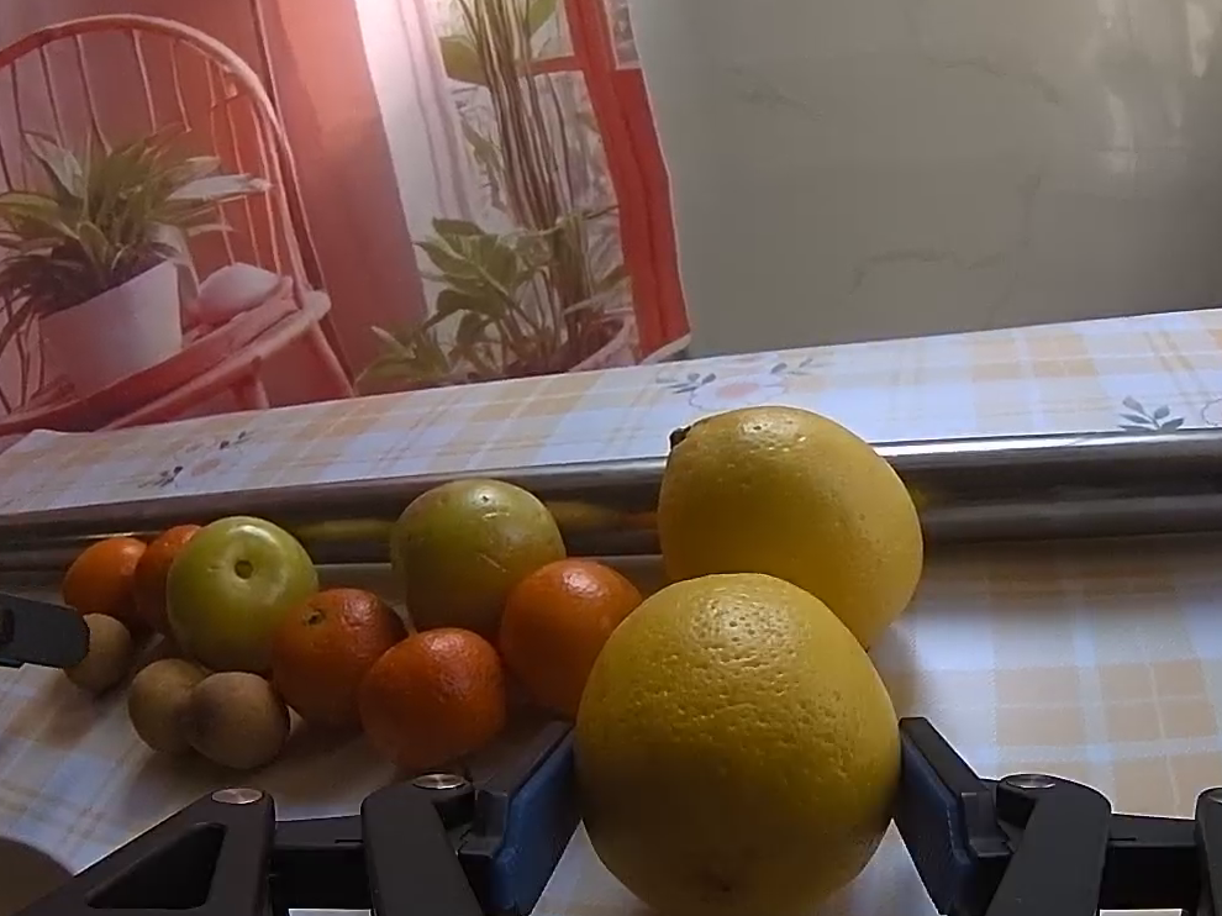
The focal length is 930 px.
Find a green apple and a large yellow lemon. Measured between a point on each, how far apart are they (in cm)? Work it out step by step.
Green apple: at (240, 575), depth ≈ 23.2 cm
Large yellow lemon: at (733, 737), depth ≈ 11.2 cm
Gap in the image plane ≈ 14.0 cm
Depth gap = 23.2 − 11.2 = 12.0 cm
Total distance = √(gap in the image plane² + depth gap²) = √(14.0² + 12.0²) = 18.4 cm
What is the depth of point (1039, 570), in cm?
22.9
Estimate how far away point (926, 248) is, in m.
1.284
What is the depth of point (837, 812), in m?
0.113
